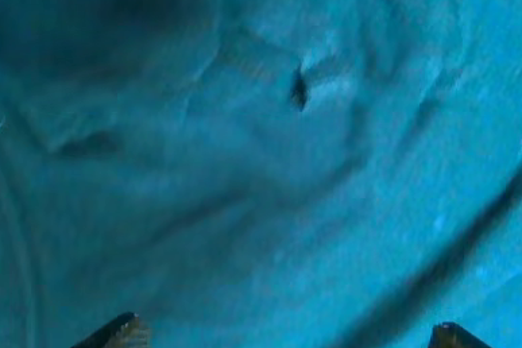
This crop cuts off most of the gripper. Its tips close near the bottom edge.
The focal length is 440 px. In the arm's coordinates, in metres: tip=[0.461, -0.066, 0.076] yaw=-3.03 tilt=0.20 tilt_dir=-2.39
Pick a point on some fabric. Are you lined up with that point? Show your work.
Fabric: pixel (306, 146)
Spot straight below the gripper: (256, 203)
Error right in the picture ~ 0.019 m
Error up in the picture ~ 0.022 m
Picture right, in the arm's axes = (cos(yaw), sin(yaw)) = (cos(-3.03), sin(-3.03)) = (-0.994, -0.111)
Picture up, in the arm's axes = (-sin(yaw), cos(yaw)) = (0.111, -0.994)
Move = error right * picture right + error up * picture up = 0.019 * (-0.994, -0.111) + 0.022 * (0.111, -0.994) = (-0.016, -0.024) m
New position = tip + move = (0.461, -0.066) + (-0.016, -0.024) = (0.445, -0.090) m
Distance to move = sqrt((-0.016)**2 + (-0.024)**2) = 0.029 m
Lined up (within 0.02 m)? 0.029 >= 0.02, so no
